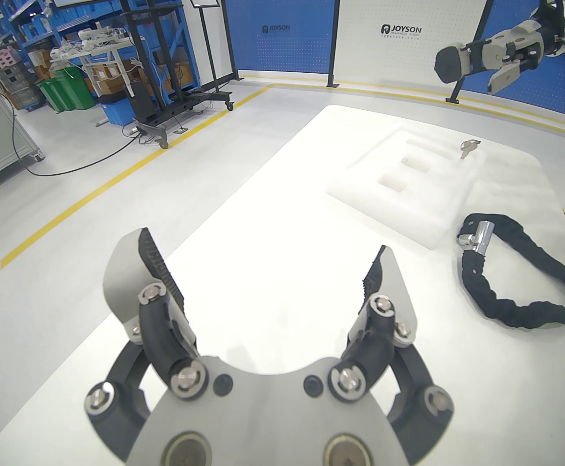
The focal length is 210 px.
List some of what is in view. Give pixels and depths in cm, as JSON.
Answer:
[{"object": "key", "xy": [468, 147], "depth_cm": 38.3}]

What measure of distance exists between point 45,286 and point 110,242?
1.237 ft

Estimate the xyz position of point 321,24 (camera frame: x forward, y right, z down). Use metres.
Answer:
(2.303, 0.598, -2.482)

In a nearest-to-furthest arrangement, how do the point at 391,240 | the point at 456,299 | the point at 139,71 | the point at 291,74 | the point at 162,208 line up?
the point at 456,299
the point at 391,240
the point at 162,208
the point at 139,71
the point at 291,74

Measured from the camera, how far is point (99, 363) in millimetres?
217

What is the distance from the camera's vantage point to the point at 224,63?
3.03 meters

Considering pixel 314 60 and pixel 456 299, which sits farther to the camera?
pixel 314 60

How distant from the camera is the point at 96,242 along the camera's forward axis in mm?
1200

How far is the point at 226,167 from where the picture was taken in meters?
1.61

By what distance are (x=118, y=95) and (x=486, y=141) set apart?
3.19 metres

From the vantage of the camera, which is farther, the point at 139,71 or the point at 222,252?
the point at 139,71

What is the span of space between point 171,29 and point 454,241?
331.3 cm

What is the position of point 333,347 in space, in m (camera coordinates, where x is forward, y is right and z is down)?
(0.226, 0.069, 0.119)

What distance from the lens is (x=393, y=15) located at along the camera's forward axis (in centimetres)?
195.9

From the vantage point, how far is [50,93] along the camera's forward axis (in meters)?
2.91

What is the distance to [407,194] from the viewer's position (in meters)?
0.33

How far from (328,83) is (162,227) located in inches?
110.99

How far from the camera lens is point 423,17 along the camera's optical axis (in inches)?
72.81
